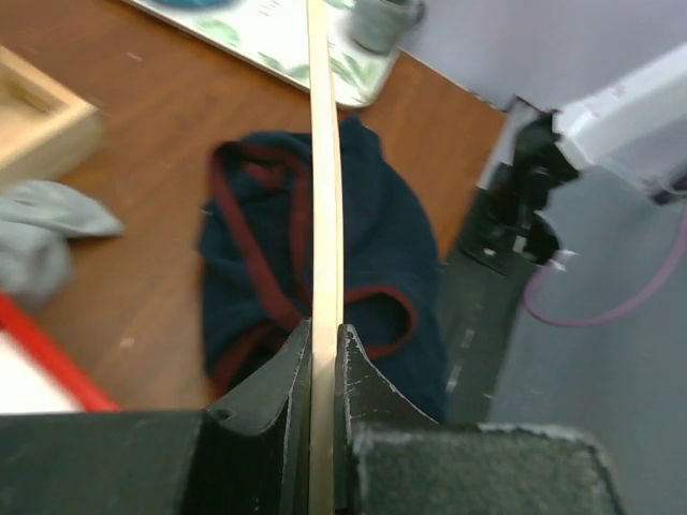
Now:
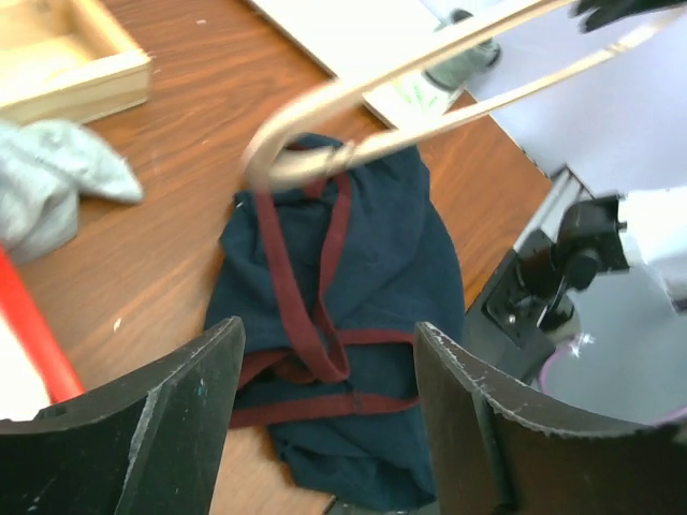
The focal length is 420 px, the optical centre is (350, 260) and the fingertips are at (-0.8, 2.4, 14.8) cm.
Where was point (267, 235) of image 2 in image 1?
[236, 232]
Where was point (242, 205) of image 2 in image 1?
[212, 213]
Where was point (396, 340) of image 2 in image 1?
[374, 293]
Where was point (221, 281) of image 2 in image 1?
[208, 283]
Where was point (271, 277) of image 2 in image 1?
[245, 267]
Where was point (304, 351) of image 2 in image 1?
[283, 320]
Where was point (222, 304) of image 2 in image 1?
[213, 302]
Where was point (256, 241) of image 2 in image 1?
[229, 241]
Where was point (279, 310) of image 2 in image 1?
[257, 293]
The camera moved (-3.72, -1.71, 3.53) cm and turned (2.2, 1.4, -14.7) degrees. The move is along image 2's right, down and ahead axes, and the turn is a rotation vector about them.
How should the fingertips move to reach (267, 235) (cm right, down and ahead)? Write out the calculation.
In image 1: (236, 232)
Lens distortion: small
With the camera's turn undone = (236, 232) rotated by (-2.2, -1.4, 14.7) degrees = (234, 218)
Disparity in x = 234 − 267 = -33 px
Pixels from centre = 234 − 350 = -116 px
Depth = (focal length × move right − pixels from centre × move ahead) / disparity = (420 × (-3.72) − (-116) × 3.53) / (-33) = (-1562.4 − (-409.48)) / (-33) = -1152.92 / (-33) = 34.9 cm
Right of the camera = (x − centre x) × depth / focal length = (267 − 350) × 34.9 / 420 = -6.9 cm
Down from the camera = (y − centre y) × depth / focal length = (235 − 260) × 34.9 / 420 = -2.1 cm
From the fingertips = (right, down, depth) − fingertips = (-6.9, -2.1, 34.9) − (-0.8, 2.4, 14.8) = (-6.1, -4.5, 20.1) cm
Would the fingertips close on that exact spot? no
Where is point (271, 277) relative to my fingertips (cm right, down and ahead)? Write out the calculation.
In image 1: (245, 267)
Lens distortion: small
With the camera's turn undone = (245, 267) rotated by (-2.2, -1.4, 14.7) degrees = (234, 255)
Disparity in x = 234 − 271 = -37 px
Pixels from centre = 234 − 350 = -116 px
Depth = (focal length × move right − pixels from centre × move ahead) / disparity = (420 × (-3.72) − (-116) × 3.53) / (-37) = (-1562.4 − (-409.48)) / (-37) = -1152.92 / (-37) = 31.2 cm
Right of the camera = (x − centre x) × depth / focal length = (271 − 350) × 31.2 / 420 = -5.9 cm
Down from the camera = (y − centre y) × depth / focal length = (277 − 260) × 31.2 / 420 = 1.3 cm
From the fingertips = (right, down, depth) − fingertips = (-5.9, 1.3, 31.2) − (-0.8, 2.4, 14.8) = (-5.1, -1.1, 16.4) cm
Would the fingertips close on that exact spot? no
